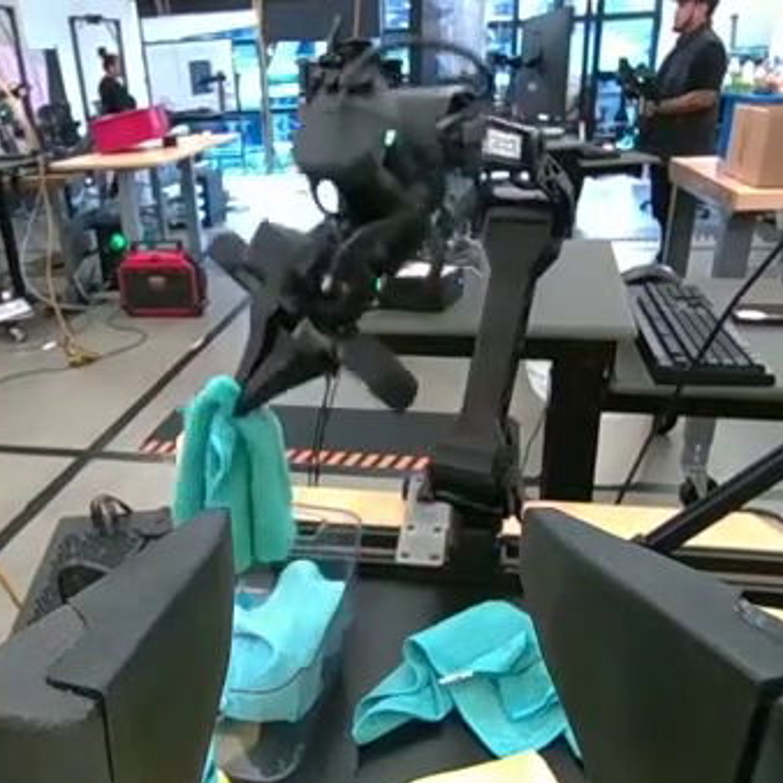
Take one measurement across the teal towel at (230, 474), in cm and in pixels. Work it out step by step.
True size ≈ 8.4 cm
Endpoints: (177, 478), (290, 470)
Size in the image = √((290 − 177)² + (478 − 470)²) = 113 px
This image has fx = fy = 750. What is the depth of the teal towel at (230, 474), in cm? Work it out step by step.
Distance from the camera = focal length × true size / size in the image = 750 × 8.4 / 113 = 55.8 cm
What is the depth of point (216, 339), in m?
4.581
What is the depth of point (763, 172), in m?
2.100
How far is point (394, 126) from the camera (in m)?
0.448
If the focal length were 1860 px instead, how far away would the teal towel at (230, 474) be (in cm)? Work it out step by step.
Distance from the camera = focal length × true size / size in the image = 1860 × 8.4 / 113 = 138.3 cm
